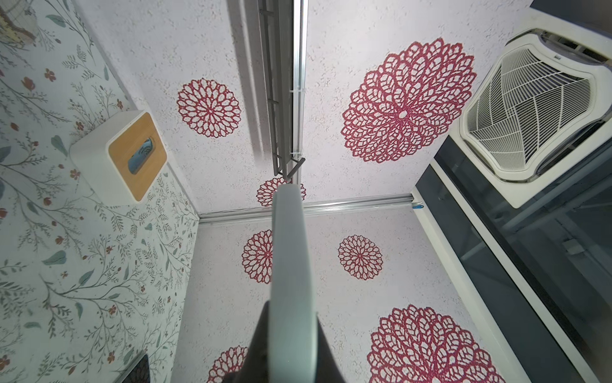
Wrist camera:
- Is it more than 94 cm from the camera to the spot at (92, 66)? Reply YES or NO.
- NO.
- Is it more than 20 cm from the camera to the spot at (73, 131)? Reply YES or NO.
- YES.
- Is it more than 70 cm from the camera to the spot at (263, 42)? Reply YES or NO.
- NO.
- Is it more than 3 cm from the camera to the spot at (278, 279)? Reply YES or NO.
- YES.
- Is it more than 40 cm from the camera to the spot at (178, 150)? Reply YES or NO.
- YES.
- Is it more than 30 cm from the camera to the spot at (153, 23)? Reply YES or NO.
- YES.
